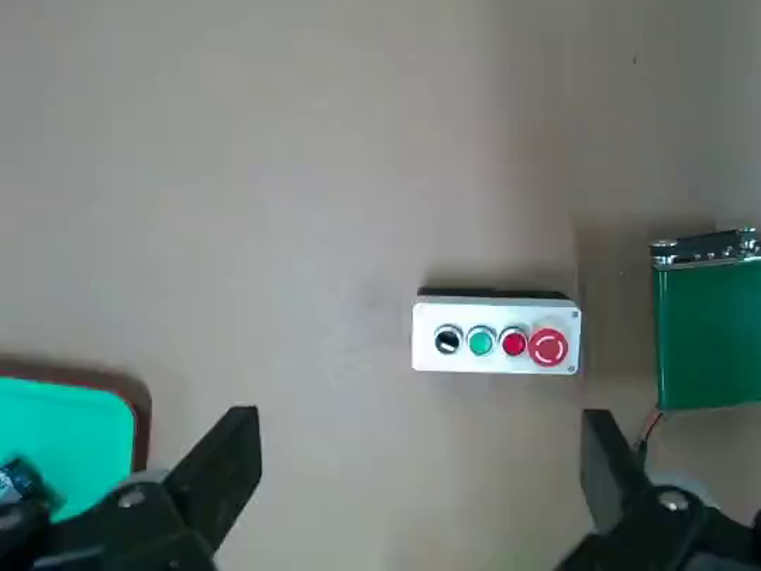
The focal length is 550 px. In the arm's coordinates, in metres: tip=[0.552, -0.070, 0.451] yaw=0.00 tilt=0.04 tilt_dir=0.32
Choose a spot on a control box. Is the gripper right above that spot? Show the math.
Control box: at (495, 339)
Where the gripper would land: (438, 239)
Offset right in the picture ≈ 0.056 m
Offset up in the picture ≈ -0.092 m
Picture right, in the arm's axes = (cos(yaw), sin(yaw)) = (cos(0.00), sin(0.00)) = (1.000, 0.000)
Picture up, in the arm's axes = (-sin(yaw), cos(yaw)) = (0.000, 1.000)
Move = offset right · picture right + offset up · picture up = 0.056 · (1.000, 0.000) + (-0.092) · (0.000, 1.000) = (0.056, -0.092) m
Goal = tip + move = (0.552, -0.070) + (0.056, -0.092) = (0.608, -0.162) m
Distance to move = √(0.056² + (-0.092)²) = 0.108 m
Lined up (within 0.02 m)? 0.108 ≥ 0.02, so no
